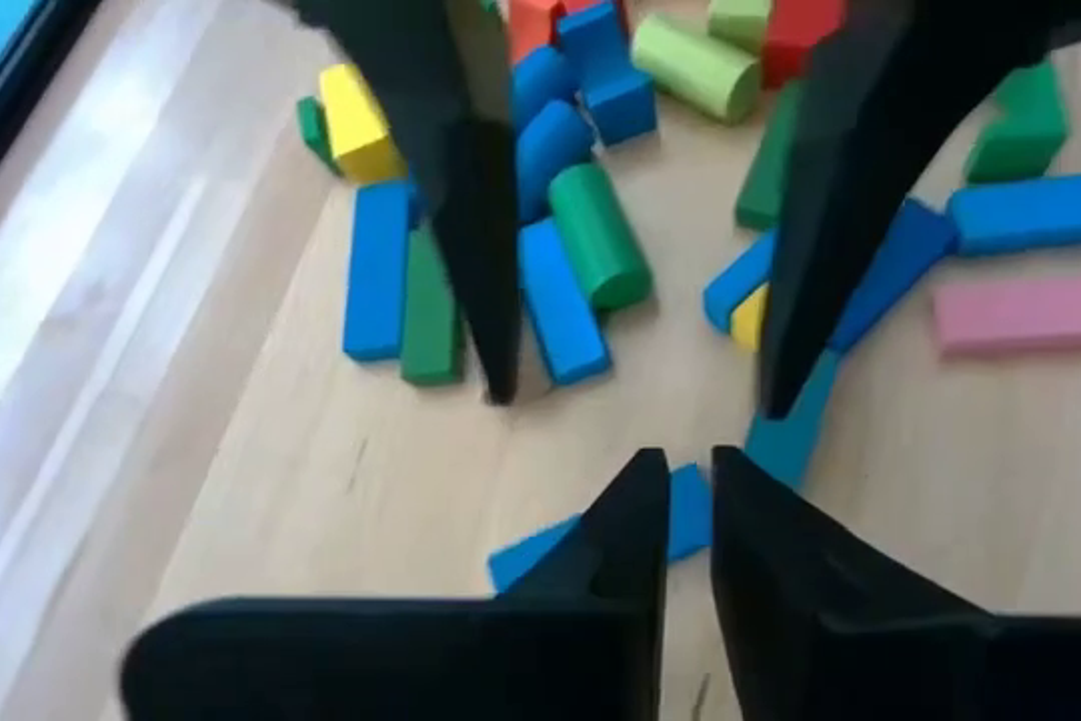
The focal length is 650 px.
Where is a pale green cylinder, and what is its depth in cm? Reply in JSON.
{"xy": [705, 71], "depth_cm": 29.5}
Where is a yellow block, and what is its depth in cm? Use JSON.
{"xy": [363, 149], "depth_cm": 31.3}
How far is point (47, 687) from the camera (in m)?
0.28
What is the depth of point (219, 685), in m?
0.04
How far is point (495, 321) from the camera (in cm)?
11.7
